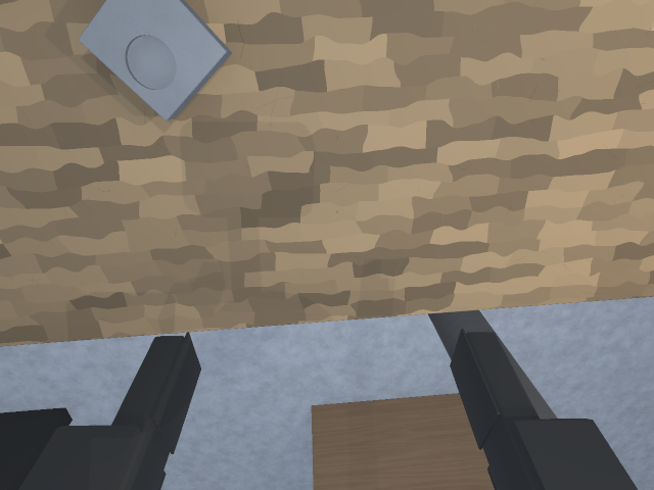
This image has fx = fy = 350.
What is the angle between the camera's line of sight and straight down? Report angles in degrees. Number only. 27
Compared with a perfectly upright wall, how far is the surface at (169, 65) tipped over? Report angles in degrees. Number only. 89
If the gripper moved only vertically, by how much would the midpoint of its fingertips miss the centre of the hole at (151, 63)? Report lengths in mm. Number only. 140
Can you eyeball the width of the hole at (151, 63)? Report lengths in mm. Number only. 32
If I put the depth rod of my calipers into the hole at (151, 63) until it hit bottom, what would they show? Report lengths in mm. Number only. 3
